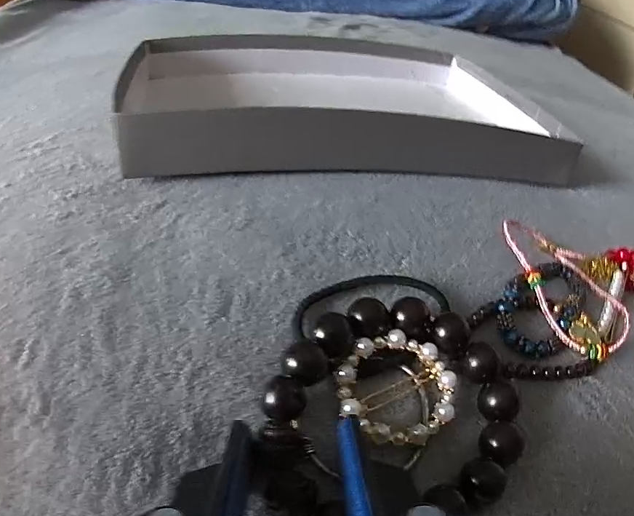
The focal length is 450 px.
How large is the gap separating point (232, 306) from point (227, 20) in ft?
1.80

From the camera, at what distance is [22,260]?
0.531 feet

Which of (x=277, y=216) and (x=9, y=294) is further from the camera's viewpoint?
(x=277, y=216)

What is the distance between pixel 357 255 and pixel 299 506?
0.11 m

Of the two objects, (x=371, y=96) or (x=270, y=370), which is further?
(x=371, y=96)

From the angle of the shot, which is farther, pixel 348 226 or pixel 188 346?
pixel 348 226

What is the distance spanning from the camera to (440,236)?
20.9cm

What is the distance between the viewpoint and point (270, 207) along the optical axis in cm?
20.8

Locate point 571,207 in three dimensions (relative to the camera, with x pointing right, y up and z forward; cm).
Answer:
(16.9, 3.9, 26.4)

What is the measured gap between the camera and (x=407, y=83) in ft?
1.30

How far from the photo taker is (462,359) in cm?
14.3

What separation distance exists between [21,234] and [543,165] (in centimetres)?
30.2

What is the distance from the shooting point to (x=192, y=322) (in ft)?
0.49

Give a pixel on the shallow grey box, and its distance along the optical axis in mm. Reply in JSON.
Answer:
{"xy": [342, 146], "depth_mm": 227}

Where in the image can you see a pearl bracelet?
[400,390]

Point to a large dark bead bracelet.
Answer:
(498,401)

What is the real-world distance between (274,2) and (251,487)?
0.94m

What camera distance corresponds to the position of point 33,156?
0.753 ft

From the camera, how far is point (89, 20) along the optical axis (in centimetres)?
58.3

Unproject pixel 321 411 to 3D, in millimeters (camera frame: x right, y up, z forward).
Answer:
(2, -46, 129)
